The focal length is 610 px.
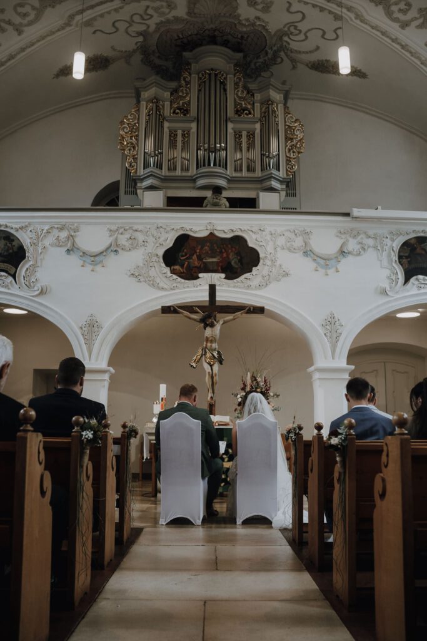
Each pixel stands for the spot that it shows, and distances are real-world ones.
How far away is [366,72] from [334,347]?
5831mm

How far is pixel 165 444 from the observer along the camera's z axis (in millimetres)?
5867

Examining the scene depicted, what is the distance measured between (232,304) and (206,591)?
23.8 ft

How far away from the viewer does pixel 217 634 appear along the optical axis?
9.25 ft

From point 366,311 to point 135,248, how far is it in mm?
3516

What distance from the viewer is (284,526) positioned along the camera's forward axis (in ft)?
18.6

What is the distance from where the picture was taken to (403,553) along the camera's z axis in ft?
8.08

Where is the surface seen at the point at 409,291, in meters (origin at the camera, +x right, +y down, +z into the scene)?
(2.91, -0.43, 9.05)

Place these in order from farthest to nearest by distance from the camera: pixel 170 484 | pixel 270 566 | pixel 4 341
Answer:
pixel 170 484, pixel 270 566, pixel 4 341

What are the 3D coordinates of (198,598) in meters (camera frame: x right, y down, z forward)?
(-0.08, 1.52, 3.36)

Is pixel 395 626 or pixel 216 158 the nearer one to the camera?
pixel 395 626

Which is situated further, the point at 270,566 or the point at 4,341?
the point at 270,566

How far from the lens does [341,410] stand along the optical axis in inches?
342

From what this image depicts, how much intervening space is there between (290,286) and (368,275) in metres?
1.17

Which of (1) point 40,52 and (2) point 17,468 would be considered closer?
(2) point 17,468

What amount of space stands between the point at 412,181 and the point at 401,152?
25.6 inches

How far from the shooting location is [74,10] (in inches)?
404

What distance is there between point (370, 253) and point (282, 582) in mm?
6332

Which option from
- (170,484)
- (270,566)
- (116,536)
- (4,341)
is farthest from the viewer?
(170,484)

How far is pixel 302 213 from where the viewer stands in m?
9.16

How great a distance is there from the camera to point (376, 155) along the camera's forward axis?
1243cm

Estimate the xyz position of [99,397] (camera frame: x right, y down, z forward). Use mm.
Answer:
(-1605, 1081, 8633)

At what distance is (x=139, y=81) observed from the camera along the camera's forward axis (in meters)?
11.5
